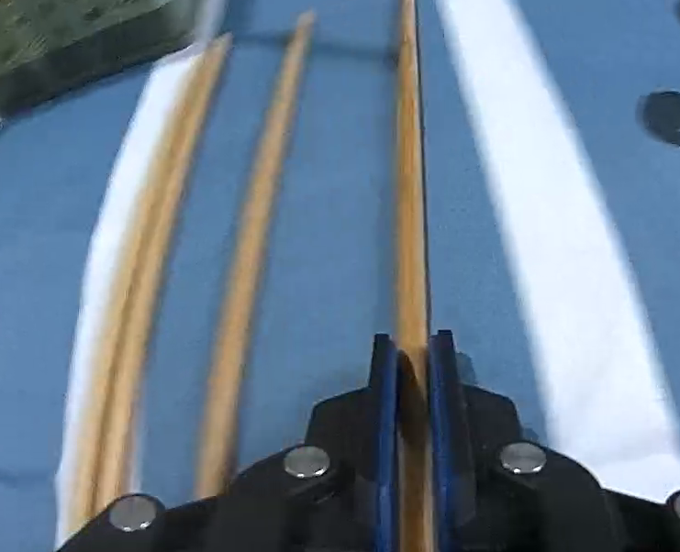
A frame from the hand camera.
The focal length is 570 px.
> If I'm looking through this camera, how far away is the single chopstick at 412,168, in cm?
16.2 cm
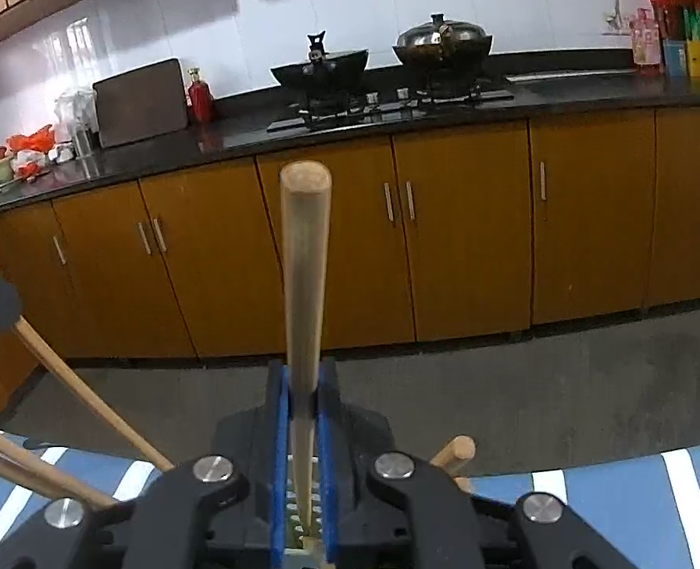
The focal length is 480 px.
> If I'm looking through this camera, how far away is point 91,243, in cm?
144.5 cm
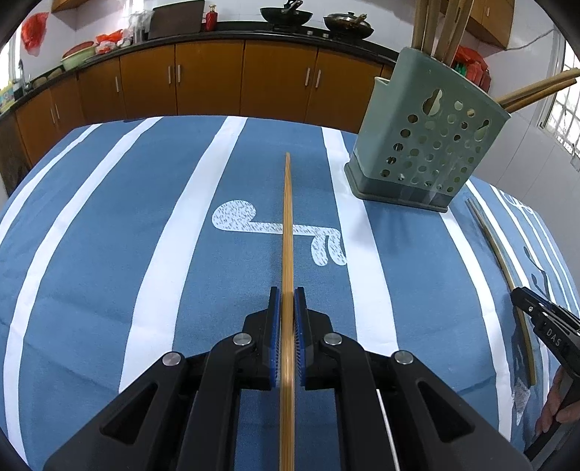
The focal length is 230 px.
> If I'm looking through this camera, how far away is the chopstick at 287,234, in cm?
15.4 cm
